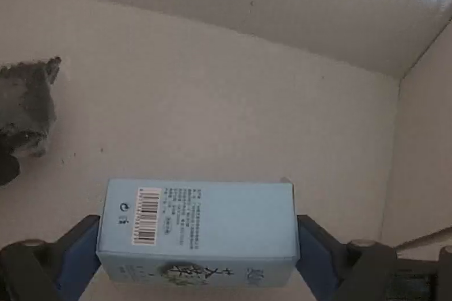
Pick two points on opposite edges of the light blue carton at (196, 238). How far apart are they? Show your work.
Actual span ≈ 3.6 cm
Edge pixels: (196, 285), (198, 181)
Apparent span = √((198 − 196)² + (285 − 181)²) = 104 px
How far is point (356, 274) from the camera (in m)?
0.079
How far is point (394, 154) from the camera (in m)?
0.209
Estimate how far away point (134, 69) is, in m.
0.226
